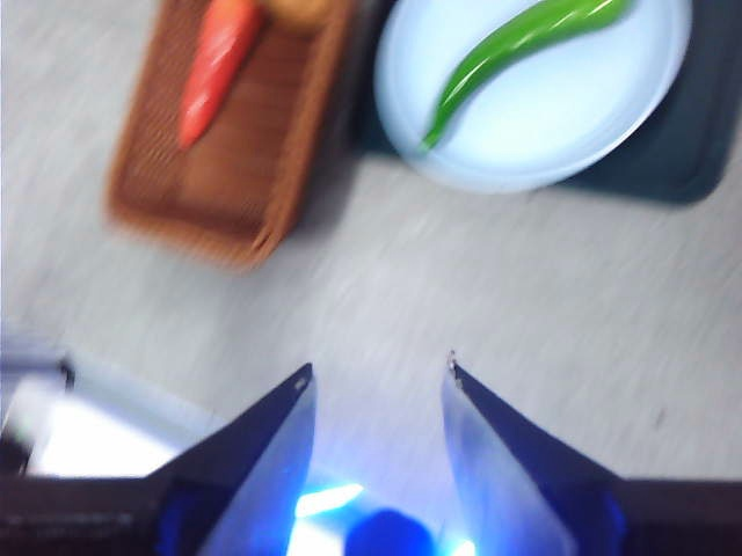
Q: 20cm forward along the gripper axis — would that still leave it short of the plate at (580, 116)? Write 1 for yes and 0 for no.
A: 1
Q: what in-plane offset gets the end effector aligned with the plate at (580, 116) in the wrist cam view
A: Right: 13.4cm, up: 4.5cm.
